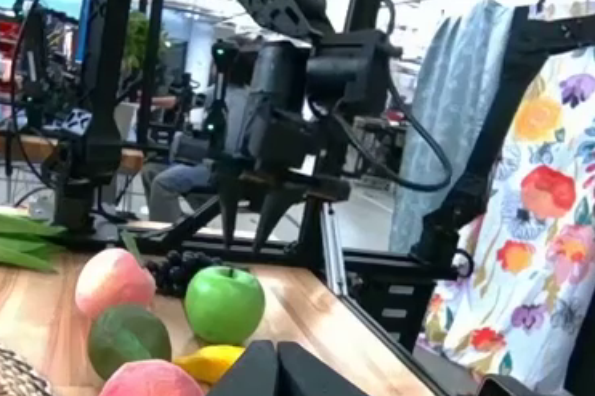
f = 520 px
the apple lateral offset from jaws (centimeters; use signs: + is right):
-2
fingertip approach offset of the apple (centimeters):
39
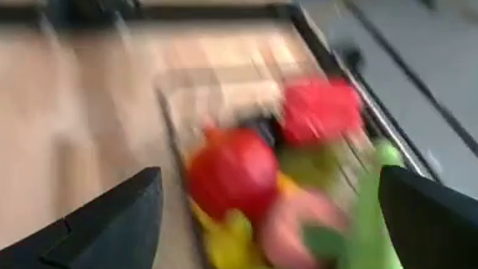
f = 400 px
the husk located at (368, 263) lateral offset from jaws (centimeters; positive means right):
7
fingertip approach offset of the husk located at (368, 263) (centimeters):
10
